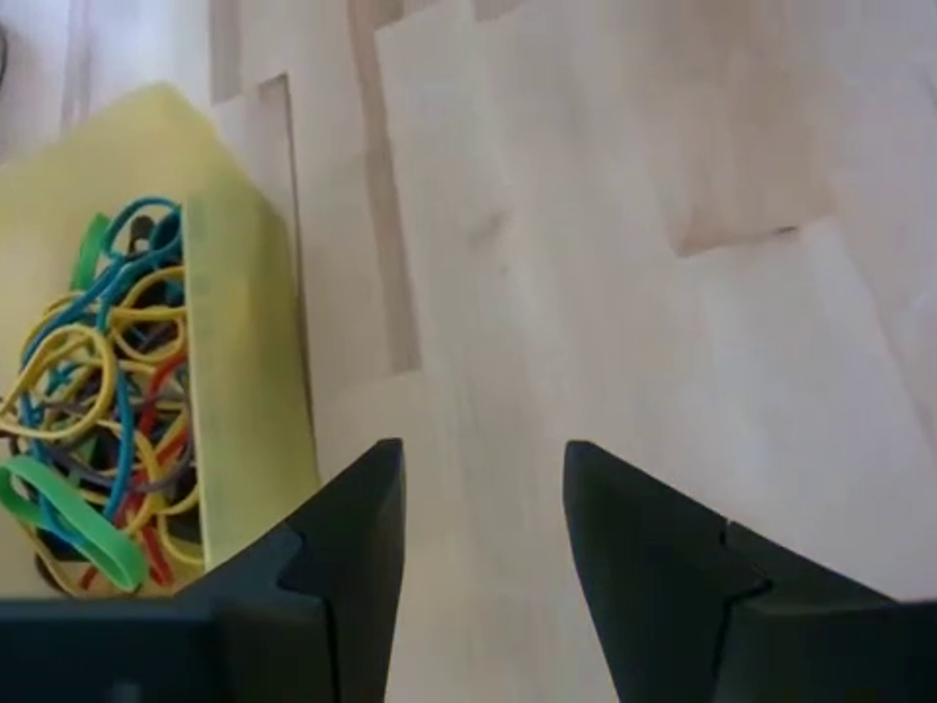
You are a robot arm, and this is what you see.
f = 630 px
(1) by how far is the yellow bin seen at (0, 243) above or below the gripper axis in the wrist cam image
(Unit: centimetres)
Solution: up by 1.2 cm
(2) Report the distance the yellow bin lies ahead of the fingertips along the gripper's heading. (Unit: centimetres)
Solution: 15.6 cm
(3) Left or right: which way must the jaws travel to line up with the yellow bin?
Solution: left
